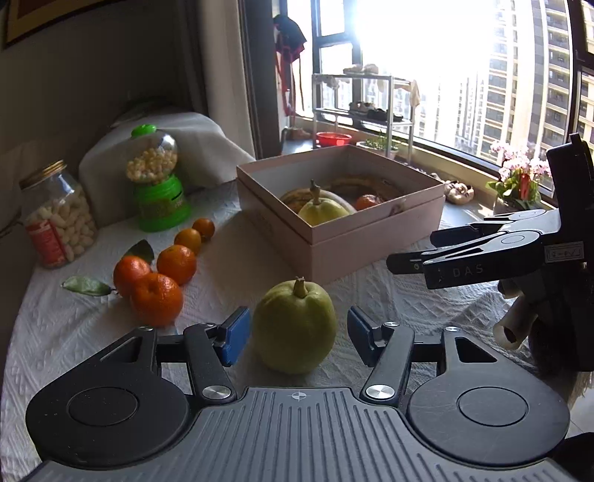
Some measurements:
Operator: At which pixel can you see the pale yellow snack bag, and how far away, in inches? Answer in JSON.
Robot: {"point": null, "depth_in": null}
Operator: Does this frame include the green pear? Answer in JSON.
Robot: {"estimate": true}
Operator: the depth at the pink box @ (371, 237) in inches? Answer in JSON.
Robot: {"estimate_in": 10.5}
Operator: How far does the camera sit from the desk @ (67, 326) in inches? Answer in JSON.
Robot: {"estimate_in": 8.4}
